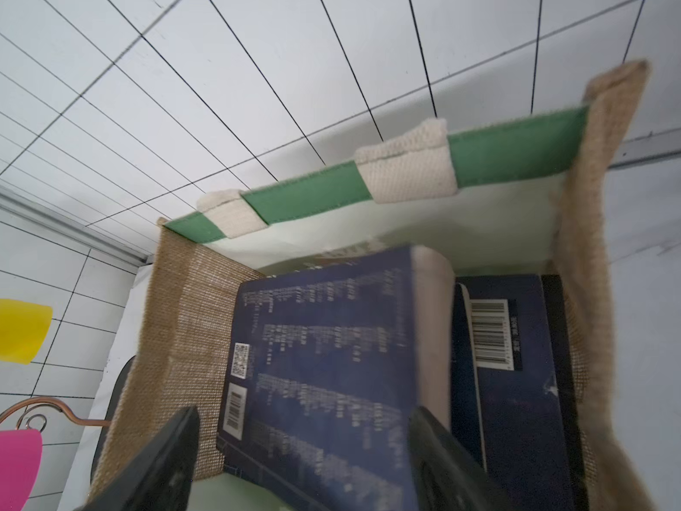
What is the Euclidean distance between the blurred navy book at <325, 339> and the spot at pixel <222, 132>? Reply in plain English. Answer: Close to 284 mm.
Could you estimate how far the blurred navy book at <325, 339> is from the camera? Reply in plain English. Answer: Looks like 183 mm.
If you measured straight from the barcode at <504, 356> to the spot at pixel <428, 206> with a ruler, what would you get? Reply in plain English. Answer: 94 mm or so.
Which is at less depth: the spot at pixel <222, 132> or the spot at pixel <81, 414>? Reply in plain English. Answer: The spot at pixel <222, 132> is in front.
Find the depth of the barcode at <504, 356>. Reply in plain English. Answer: Roughly 180 mm from the viewpoint.
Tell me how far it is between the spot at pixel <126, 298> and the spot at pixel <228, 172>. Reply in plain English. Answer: Looks like 513 mm.
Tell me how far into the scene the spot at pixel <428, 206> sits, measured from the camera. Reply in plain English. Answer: It's about 156 mm away.
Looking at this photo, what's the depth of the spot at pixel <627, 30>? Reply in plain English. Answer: It's about 249 mm away.
